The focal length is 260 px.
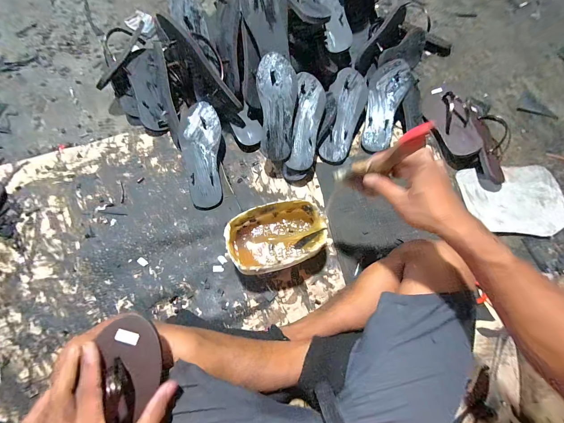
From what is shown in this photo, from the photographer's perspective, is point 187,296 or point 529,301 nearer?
point 529,301

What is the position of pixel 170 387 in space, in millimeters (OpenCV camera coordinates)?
(-138, 219, 325)

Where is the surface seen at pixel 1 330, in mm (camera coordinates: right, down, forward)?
(-549, 232, 512)

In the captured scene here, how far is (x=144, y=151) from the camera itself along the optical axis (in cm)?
67.2

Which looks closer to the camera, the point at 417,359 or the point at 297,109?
the point at 417,359

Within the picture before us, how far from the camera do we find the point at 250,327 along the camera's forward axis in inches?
21.29

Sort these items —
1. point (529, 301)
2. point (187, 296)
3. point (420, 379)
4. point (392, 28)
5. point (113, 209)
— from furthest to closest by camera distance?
point (392, 28) > point (113, 209) > point (187, 296) > point (420, 379) > point (529, 301)

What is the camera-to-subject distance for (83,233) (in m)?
0.59

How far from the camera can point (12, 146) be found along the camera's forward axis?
2.185 feet

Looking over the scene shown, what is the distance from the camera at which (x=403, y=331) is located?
413mm

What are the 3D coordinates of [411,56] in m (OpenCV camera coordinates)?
(0.334, -0.400, 0.675)

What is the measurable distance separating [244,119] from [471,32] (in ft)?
2.49

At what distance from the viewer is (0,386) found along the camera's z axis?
1.577 ft

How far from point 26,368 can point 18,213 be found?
335 millimetres

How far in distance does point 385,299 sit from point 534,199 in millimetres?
512

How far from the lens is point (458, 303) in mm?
423

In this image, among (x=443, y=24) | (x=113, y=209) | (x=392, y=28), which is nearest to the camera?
(x=113, y=209)

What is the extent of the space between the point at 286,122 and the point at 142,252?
17.01 inches

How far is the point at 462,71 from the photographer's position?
0.75m

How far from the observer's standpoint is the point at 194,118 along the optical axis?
630 millimetres

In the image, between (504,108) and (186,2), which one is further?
(504,108)

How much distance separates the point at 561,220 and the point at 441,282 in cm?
45.7

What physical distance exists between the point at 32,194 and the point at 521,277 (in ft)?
3.03
